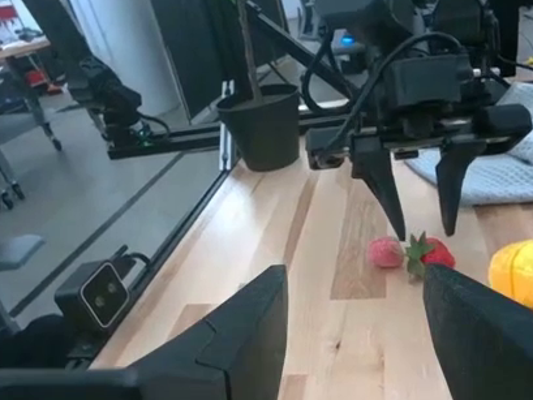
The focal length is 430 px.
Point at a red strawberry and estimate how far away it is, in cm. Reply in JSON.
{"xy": [426, 252], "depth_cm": 33.8}
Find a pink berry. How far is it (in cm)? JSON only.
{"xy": [386, 254], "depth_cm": 35.9}
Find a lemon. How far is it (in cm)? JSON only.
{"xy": [531, 265], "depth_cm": 28.4}
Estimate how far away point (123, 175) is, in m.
3.211
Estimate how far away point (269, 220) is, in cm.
48.3
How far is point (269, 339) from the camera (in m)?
0.081
